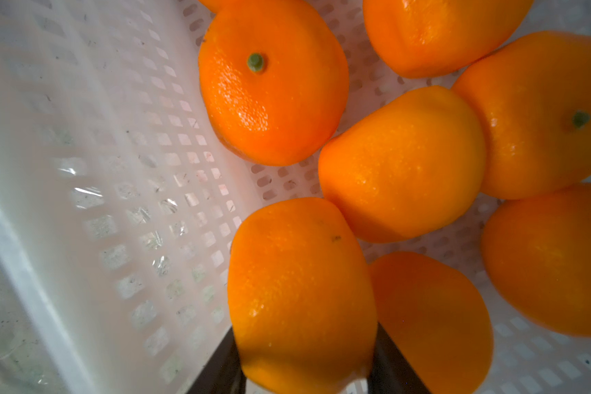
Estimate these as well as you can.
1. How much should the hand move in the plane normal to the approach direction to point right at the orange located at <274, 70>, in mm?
It's 11 mm left and 87 mm up.
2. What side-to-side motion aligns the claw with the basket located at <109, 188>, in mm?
For the basket located at <109, 188>: 64 mm left.
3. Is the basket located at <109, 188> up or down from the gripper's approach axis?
Go up.
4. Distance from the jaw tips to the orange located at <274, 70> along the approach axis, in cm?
4.2 cm.
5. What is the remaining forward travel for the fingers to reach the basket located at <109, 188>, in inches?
The basket located at <109, 188>: 0.3 in.
